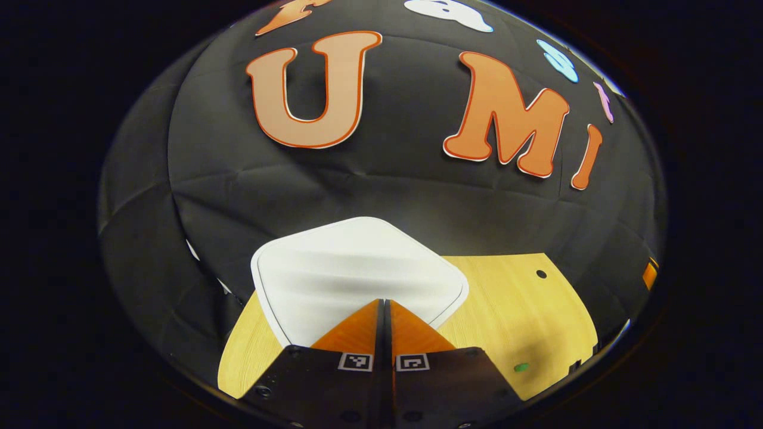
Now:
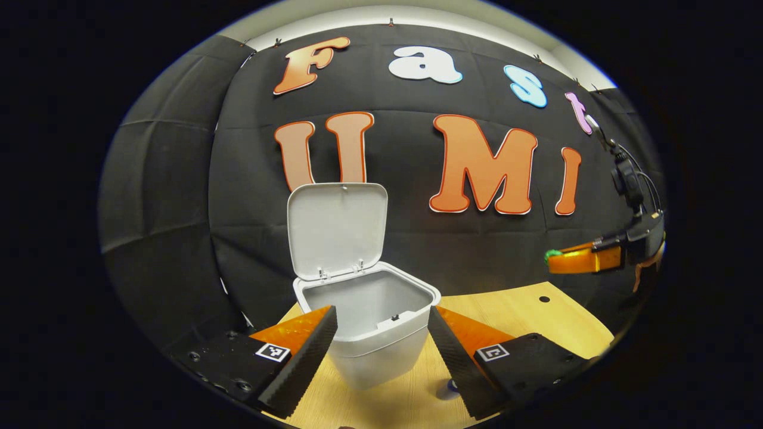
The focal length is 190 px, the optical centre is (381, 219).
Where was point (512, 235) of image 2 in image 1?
[526, 198]
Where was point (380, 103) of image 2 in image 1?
[389, 31]
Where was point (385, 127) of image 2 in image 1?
[395, 52]
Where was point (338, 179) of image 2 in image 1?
[323, 107]
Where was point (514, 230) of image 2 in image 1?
[529, 193]
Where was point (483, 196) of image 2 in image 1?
[507, 148]
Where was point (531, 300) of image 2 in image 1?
[529, 273]
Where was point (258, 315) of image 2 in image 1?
[235, 280]
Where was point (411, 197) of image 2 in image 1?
[420, 134]
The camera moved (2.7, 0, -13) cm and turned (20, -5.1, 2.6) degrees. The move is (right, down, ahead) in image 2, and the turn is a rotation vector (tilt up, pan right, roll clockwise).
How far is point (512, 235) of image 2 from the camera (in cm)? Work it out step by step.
Match in image 1: (526, 198)
Lens distortion: too large to triangulate
Depth by eye ≈ 53.9 cm
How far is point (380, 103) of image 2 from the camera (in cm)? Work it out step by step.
Match in image 1: (389, 31)
Lens distortion: too large to triangulate
Depth by eye ≈ 46.1 cm
